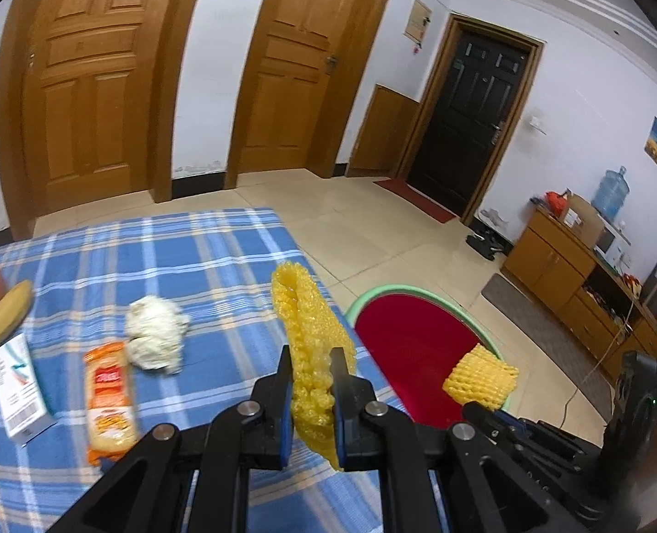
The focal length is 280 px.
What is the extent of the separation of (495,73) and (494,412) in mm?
3032

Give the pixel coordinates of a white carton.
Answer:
(17, 386)

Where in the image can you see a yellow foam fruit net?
(308, 327)

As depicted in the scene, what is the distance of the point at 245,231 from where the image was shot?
363 millimetres

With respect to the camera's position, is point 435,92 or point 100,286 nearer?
point 100,286

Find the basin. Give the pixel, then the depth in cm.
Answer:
(411,337), 44.9 cm

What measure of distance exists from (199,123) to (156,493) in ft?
5.324

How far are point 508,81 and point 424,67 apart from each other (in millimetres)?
839

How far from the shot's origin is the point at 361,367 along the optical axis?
0.249 m

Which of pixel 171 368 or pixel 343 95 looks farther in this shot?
pixel 343 95

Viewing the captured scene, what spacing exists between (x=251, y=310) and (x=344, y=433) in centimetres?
21.1

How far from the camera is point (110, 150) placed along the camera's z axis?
1130 millimetres

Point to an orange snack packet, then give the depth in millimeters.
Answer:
(108,400), 133 millimeters

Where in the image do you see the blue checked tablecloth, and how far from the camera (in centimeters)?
[210,263], 29.9 centimeters

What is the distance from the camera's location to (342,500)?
0.148 metres

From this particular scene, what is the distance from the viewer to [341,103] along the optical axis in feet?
6.329

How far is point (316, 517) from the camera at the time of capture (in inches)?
5.28

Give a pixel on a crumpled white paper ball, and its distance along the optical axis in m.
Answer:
(154, 332), 0.174 m

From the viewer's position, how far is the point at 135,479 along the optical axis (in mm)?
40

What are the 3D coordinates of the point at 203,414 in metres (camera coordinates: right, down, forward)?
(-0.092, 0.109, 0.173)

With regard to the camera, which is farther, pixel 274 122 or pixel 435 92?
pixel 435 92

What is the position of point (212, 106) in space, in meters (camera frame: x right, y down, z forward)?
(-0.613, -0.878, 1.249)

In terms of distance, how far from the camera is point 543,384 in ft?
3.474
